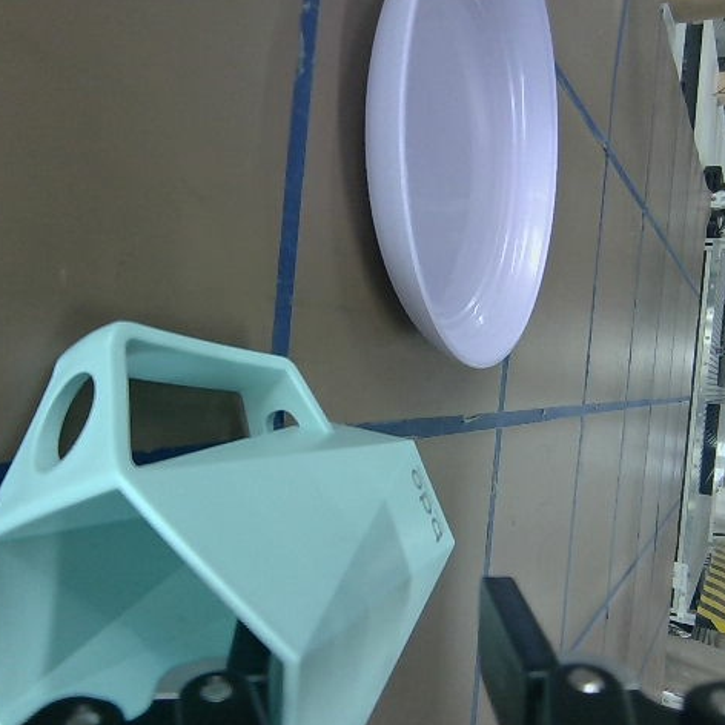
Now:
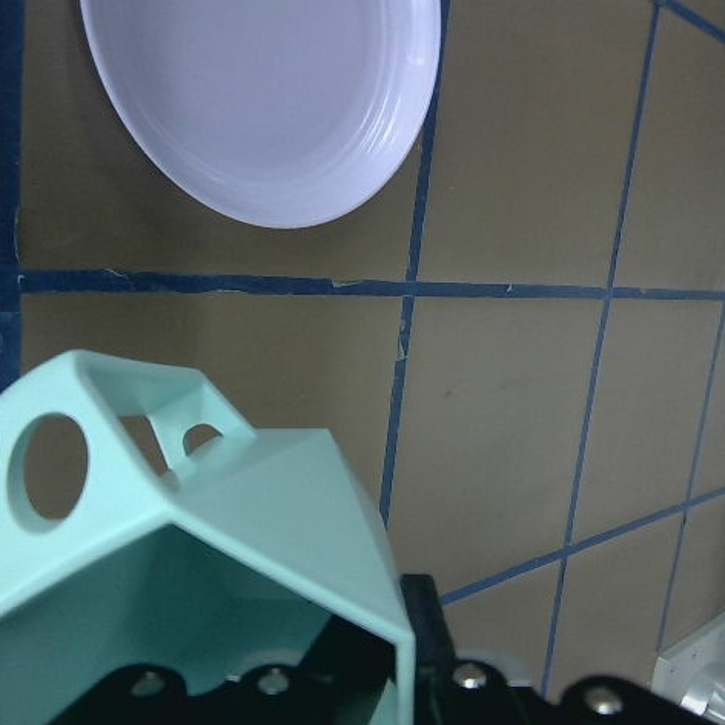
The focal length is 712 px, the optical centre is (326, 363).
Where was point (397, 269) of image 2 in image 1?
[494, 401]
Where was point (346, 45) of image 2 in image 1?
[487, 181]
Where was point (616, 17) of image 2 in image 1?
[593, 166]
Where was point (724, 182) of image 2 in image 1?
[627, 306]
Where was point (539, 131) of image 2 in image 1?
[561, 264]
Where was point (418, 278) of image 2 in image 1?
[504, 409]
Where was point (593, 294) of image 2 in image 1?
[578, 411]
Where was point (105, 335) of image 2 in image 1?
hidden
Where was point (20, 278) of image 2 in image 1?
hidden
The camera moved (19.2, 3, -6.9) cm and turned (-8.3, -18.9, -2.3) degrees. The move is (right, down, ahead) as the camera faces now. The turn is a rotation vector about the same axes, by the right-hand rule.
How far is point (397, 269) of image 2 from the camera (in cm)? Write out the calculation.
In image 1: (494, 401)
Lens distortion: small
Corrected for the turn = (494, 401) rotated by (8.3, 18.9, 2.3) degrees = (775, 308)
Disparity in x = 775 − 397 = 378 px
Pixels from centre = 775 − 326 = 449 px
Depth = (focal length × move right − pixels from centre × move ahead) ÷ disparity = (712 × 19.2 − 449 × (-6.9)) ÷ 378 = (13670.4 − (-3098.1)) ÷ 378 = 16768.5 ÷ 378 = 44.4 cm
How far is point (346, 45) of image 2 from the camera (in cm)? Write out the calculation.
In image 1: (487, 181)
Lens distortion: small
Corrected for the turn = (487, 181) rotated by (8.3, 18.9, 2.3) degrees = (795, 41)
Disparity in x = 795 − 346 = 449 px
Pixels from centre = 795 − 326 = 469 px
Depth = (focal length × move right − pixels from centre × move ahead) ÷ disparity = (712 × 19.2 − 469 × (-6.9)) ÷ 449 = (13670.4 − (-3236.1)) ÷ 449 = 16906.5 ÷ 449 = 37.7 cm
